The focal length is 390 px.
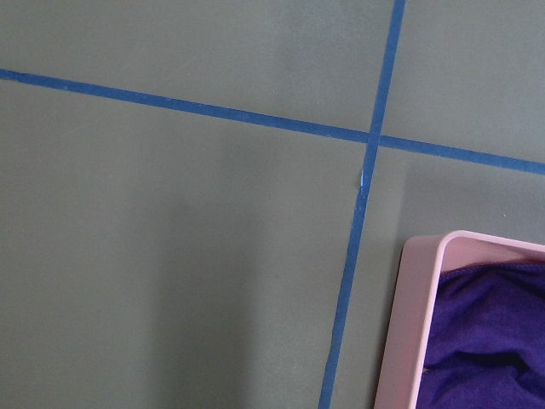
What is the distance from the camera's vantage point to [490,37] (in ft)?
1.174

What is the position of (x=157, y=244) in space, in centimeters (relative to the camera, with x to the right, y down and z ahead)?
(-10.7, 3.8, 36.3)

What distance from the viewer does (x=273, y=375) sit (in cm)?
35.8

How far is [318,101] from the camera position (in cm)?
36.1

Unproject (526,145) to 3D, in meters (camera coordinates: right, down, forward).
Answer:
(0.229, -0.052, 0.355)

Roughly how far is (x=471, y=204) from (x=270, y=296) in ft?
0.655

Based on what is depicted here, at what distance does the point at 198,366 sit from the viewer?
360 millimetres

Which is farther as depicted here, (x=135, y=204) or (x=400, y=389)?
(x=135, y=204)

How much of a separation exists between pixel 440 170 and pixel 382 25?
0.144m

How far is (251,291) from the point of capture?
0.360 m

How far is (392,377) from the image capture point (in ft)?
1.007

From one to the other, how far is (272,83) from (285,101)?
22 mm

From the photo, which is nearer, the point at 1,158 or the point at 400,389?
the point at 400,389

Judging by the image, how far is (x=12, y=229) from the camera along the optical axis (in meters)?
0.366

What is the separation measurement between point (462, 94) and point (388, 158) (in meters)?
0.089

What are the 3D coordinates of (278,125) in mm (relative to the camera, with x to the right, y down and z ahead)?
(4, -71, 362)

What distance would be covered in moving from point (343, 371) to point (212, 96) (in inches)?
10.93

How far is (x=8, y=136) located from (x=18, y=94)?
0.041 metres

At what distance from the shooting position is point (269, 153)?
362mm

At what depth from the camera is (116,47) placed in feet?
1.209

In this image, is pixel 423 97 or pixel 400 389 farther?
pixel 423 97
